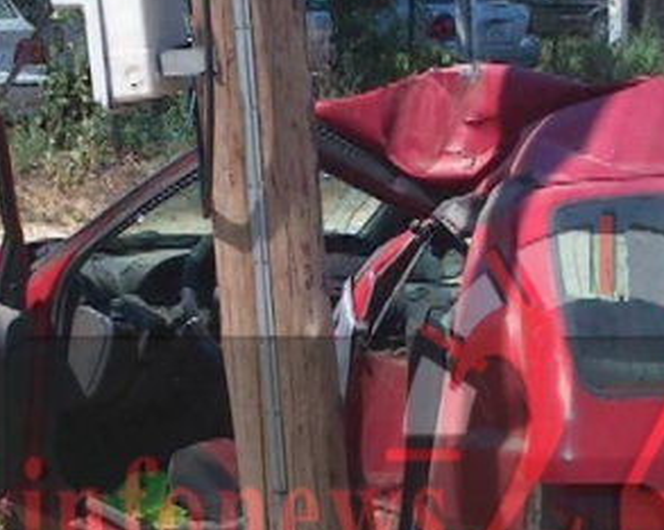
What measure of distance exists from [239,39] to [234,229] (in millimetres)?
506

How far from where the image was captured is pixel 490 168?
15.6 ft

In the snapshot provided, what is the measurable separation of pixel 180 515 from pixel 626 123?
73.0 inches

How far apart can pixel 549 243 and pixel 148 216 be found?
6.19 ft

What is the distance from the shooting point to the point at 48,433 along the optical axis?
5222mm

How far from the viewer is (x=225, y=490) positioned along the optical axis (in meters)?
5.17

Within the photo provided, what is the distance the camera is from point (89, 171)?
12.5 metres

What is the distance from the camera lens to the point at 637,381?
373cm

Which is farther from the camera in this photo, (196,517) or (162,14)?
(196,517)

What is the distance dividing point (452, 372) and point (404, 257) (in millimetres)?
641

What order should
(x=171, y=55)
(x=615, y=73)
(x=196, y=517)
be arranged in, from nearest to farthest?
1. (x=171, y=55)
2. (x=196, y=517)
3. (x=615, y=73)

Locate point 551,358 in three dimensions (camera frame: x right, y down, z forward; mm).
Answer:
(504, 216, 3753)

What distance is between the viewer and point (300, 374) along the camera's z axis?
14.6 ft

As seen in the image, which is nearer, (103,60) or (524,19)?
(103,60)

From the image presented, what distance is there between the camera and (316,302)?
4453 millimetres

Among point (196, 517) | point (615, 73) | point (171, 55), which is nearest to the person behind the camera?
point (171, 55)

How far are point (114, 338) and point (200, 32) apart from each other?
1426 millimetres

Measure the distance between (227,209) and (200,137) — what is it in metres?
0.21

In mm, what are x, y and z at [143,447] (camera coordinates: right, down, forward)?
(-652, 633, 5690)

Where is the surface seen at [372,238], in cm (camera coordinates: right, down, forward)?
(15, -9, 584)

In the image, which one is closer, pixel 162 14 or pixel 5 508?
pixel 162 14

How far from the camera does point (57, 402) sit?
5.24 meters

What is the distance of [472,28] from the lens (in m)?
16.3
